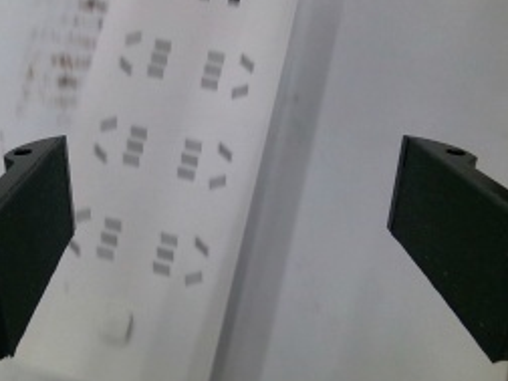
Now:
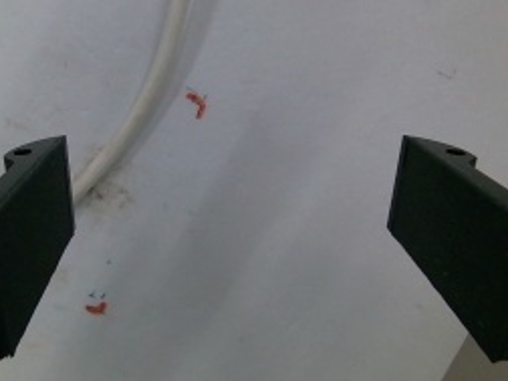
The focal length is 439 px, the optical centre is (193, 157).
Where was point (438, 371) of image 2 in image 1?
out of view
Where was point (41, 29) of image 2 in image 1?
out of view
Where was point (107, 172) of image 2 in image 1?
out of view
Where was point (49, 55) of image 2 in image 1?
out of view
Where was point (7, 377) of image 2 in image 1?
out of view
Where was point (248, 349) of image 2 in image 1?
out of view
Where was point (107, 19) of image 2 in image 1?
out of view
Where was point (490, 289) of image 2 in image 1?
on the gripper
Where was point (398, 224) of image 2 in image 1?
on the gripper
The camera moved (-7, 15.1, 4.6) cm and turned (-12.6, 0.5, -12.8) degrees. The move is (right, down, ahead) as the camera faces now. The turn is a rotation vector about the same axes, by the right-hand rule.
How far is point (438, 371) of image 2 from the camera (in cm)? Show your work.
Match in image 1: out of view, so can't triangulate
Estimated depth: about 18.4 cm
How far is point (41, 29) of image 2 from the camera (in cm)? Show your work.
Match in image 1: out of view, so can't triangulate
Estimated depth: about 18.3 cm
